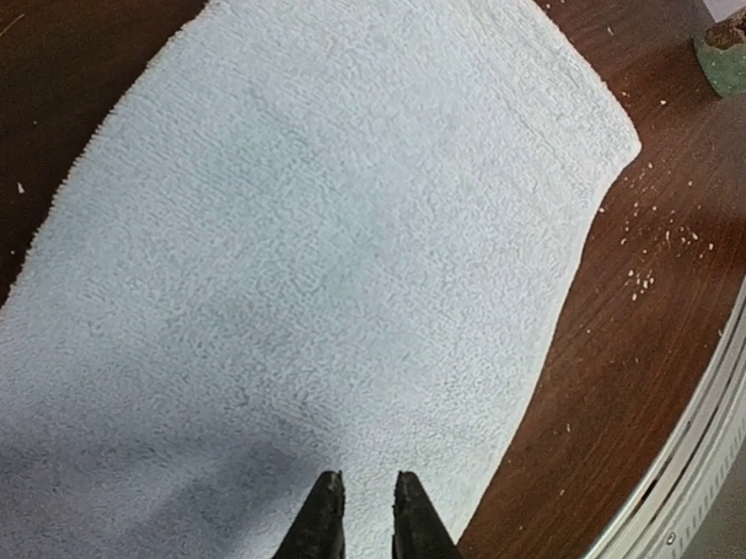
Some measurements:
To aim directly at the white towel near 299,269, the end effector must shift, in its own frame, up.
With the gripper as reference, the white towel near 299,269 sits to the left.
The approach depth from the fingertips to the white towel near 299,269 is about 6 centimetres.
